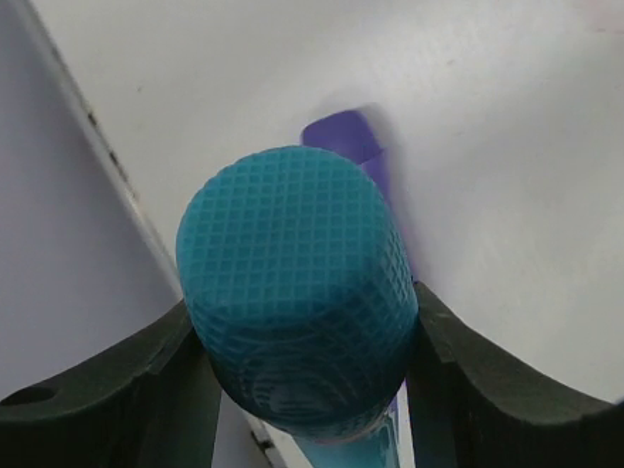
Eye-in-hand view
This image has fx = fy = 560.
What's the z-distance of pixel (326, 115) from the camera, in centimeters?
35.1 centimeters
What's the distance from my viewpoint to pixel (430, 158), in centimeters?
33.5 centimeters
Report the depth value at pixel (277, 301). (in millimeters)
92 millimeters
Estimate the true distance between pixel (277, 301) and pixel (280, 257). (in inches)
0.3 inches
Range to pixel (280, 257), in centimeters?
9.6 centimeters
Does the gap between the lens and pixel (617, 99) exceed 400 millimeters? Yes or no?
no
